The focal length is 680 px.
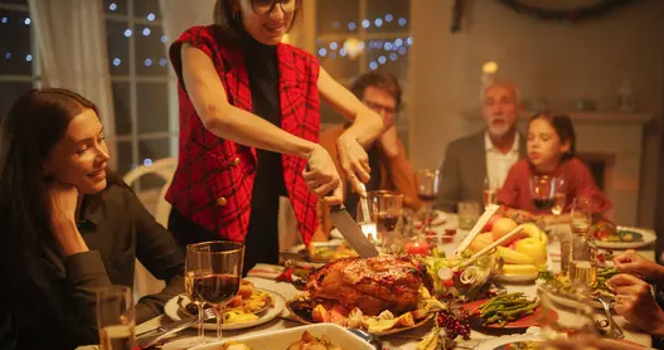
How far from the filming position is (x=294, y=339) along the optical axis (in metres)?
1.19

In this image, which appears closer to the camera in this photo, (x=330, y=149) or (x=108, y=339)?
(x=108, y=339)

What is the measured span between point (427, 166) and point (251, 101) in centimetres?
310

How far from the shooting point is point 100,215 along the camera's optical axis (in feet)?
5.80

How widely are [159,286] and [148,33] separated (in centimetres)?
173

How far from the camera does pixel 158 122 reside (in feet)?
12.8

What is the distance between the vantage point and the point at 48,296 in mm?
1569

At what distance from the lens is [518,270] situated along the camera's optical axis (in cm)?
174

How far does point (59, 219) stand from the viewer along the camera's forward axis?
1.50 meters

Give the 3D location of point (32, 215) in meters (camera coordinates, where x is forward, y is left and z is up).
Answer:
(1.54, 0.68, -0.09)

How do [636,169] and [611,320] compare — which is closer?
[611,320]

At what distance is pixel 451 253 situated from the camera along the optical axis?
2.07m

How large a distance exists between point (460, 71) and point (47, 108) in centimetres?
381

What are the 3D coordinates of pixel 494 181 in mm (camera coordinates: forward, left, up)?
(2499, -603, -26)

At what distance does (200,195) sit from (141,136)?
6.07 ft

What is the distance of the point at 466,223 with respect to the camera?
2510 mm

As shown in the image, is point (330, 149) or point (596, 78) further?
point (596, 78)

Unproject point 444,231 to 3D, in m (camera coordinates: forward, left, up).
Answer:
(2.47, -0.41, -0.21)

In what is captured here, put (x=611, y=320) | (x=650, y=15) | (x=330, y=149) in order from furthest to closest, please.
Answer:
(x=650, y=15), (x=330, y=149), (x=611, y=320)

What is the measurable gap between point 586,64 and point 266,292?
153 inches

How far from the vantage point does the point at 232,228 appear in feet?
6.87

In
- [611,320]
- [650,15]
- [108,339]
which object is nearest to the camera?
[108,339]

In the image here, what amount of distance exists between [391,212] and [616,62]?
3392 mm
